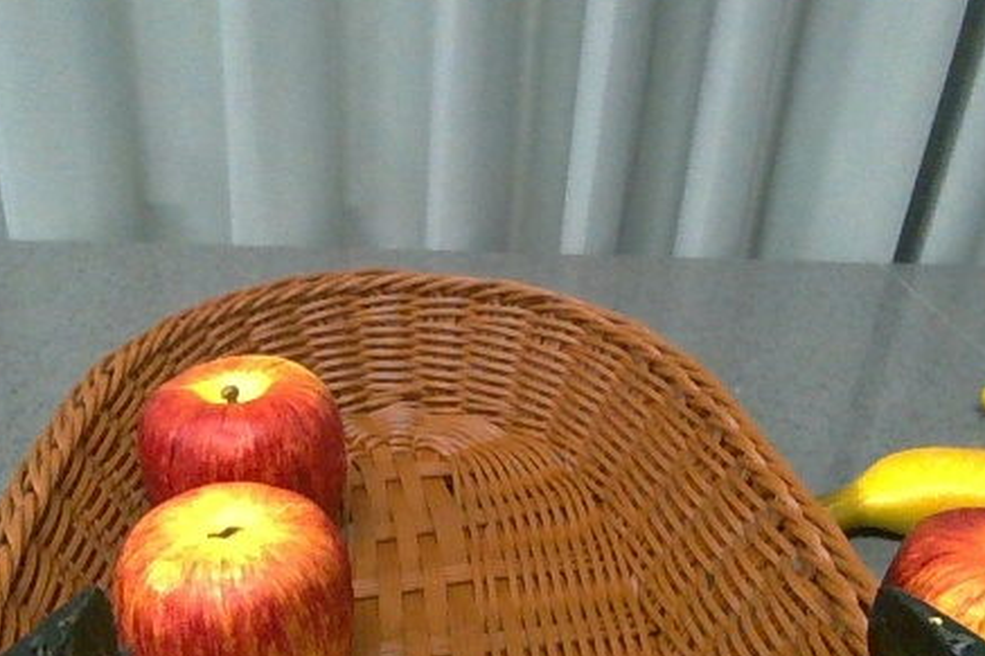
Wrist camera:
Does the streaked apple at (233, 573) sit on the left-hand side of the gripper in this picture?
Yes
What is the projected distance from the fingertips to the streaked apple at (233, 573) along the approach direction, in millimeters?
102 millimeters along the approach axis.
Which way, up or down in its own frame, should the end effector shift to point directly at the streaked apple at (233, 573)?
Shift down.
